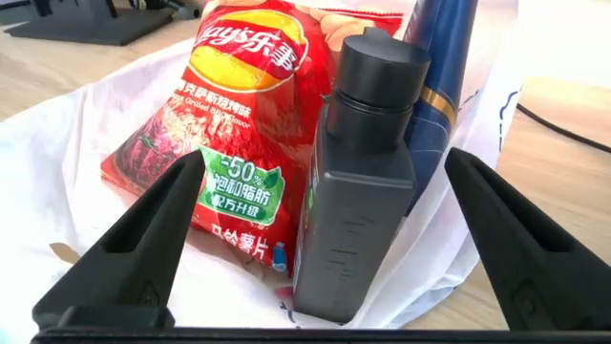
(1) Next: depth of point (520, 119) minus depth of the dark bottle at (358, 182). Answer in a sentence.
Solution: From the viewpoint, point (520, 119) is farther than the dark bottle at (358, 182) by approximately 24.3 centimetres.
(2) please estimate depth for point (529, 104)
Answer in a sentence.
Solution: By my estimate, point (529, 104) is 37.3 centimetres from the camera.
(3) What's the distance to point (323, 314) from the camera position? Answer in a sentence.
Solution: In this image, the depth of point (323, 314) is roughly 15.3 centimetres.
(4) Which one is closer to the lens, point (262, 220) or point (451, 96), in this image? Answer in a sentence.
Solution: Between point (262, 220) and point (451, 96), the one more in the foreground is point (451, 96).
(5) What is the depth value of point (574, 138)? Answer in a sentence.
Solution: In this image, the depth of point (574, 138) is roughly 31.6 centimetres.
(6) Length of the straight line joining point (574, 138) and the dark bottle at (358, 182)? Answer in a sentence.
Solution: The direct distance between point (574, 138) and the dark bottle at (358, 182) works out to 33.9 centimetres.
(7) Tell me how far it is between point (262, 220) and point (529, 104). Answer in a sentence.
Solution: Between point (262, 220) and point (529, 104), the distance is 37.1 centimetres.
